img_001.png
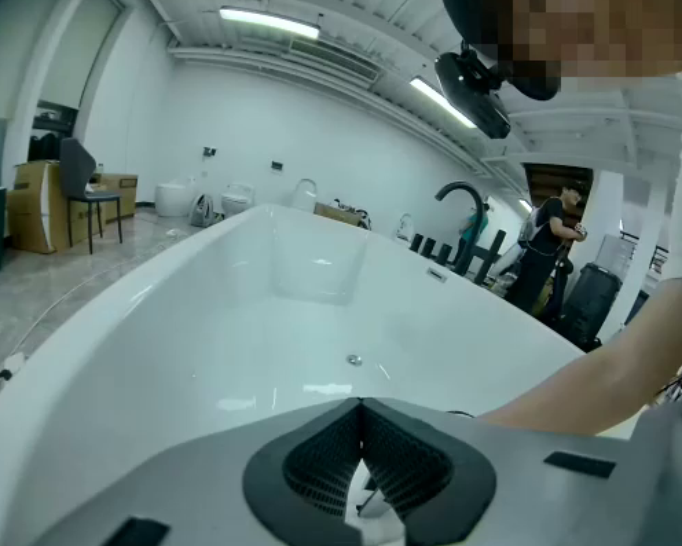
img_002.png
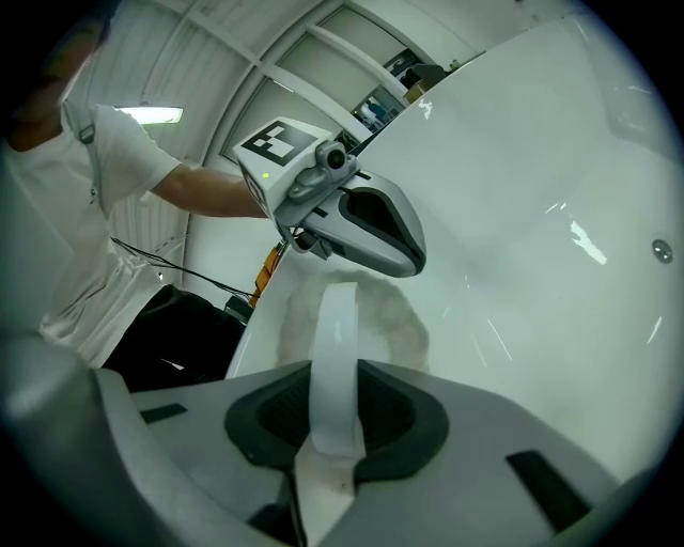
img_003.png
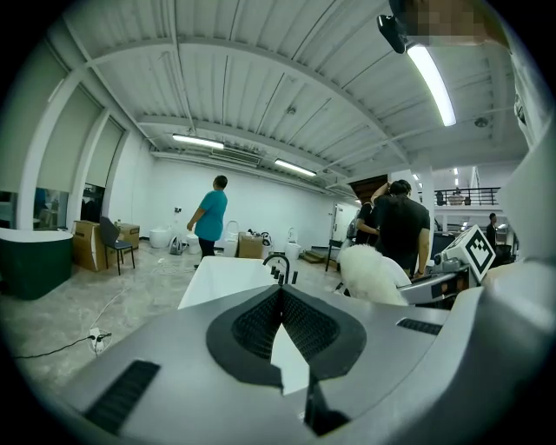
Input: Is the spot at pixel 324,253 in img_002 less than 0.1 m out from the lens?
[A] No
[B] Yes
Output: A
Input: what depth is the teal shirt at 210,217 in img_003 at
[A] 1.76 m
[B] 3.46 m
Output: A
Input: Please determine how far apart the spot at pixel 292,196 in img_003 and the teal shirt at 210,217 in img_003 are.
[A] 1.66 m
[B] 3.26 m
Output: B
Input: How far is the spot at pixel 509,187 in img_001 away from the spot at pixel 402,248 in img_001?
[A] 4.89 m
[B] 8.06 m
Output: A
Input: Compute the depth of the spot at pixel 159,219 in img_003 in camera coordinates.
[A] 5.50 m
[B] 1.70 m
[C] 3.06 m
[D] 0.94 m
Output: C
